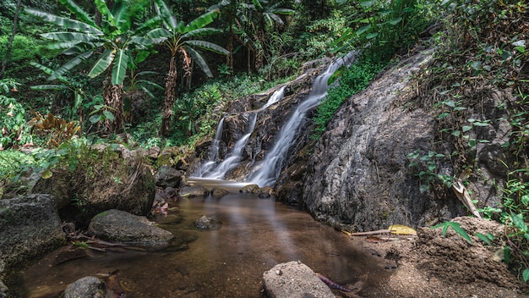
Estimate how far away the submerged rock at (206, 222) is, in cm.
362.7
